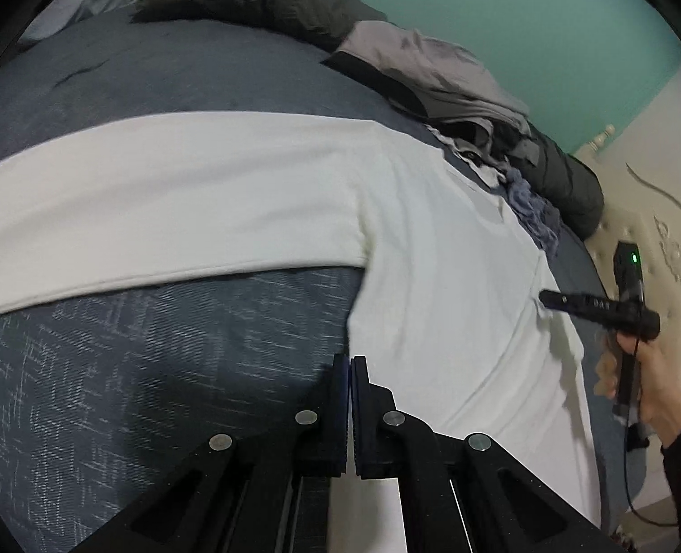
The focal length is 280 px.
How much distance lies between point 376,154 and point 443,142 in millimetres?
307

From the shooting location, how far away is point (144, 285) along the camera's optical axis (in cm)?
10.9

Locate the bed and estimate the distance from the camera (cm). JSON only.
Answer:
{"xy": [167, 341], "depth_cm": 10.3}

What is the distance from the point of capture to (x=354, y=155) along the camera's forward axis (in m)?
0.252

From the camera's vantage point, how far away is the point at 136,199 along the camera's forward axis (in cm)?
12.6

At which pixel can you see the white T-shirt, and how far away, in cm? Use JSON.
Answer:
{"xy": [436, 274], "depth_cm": 21.9}

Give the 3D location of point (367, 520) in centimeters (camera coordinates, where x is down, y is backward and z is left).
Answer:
(12.3, -9.9, -1.3)

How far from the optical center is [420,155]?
1.114 ft

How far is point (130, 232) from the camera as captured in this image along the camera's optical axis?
0.379 feet

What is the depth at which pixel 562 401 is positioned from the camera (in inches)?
9.70

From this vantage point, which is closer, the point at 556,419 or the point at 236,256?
the point at 236,256

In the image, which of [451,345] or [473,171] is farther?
[473,171]

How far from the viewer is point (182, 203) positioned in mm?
141

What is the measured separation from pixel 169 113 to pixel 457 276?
0.292 meters

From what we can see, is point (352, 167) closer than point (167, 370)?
No

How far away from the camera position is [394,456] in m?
0.063

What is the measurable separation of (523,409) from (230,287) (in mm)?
265

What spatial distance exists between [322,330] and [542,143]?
3.419ft

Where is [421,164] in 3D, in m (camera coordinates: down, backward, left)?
(-0.145, -0.326, -0.103)
